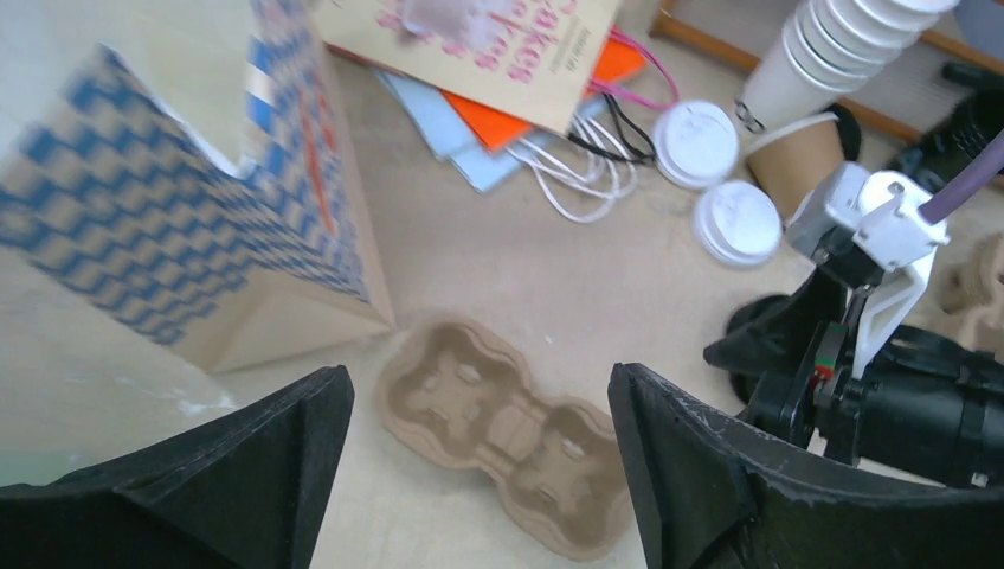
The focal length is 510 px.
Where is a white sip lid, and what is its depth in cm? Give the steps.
Pixel: (695, 139)
Edges: (690, 101), (703, 188)
Apparent span = √((703 − 690)² + (188 − 101)²) = 88 px
True span ≈ 8.8 cm
Distance = focal length × true span / apparent span = 510 × 8.8 / 88 = 51.0 cm
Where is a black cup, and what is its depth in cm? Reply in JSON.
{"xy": [953, 142], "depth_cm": 48.7}
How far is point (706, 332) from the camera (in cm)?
48.1
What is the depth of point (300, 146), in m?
0.219
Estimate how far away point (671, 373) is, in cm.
46.4
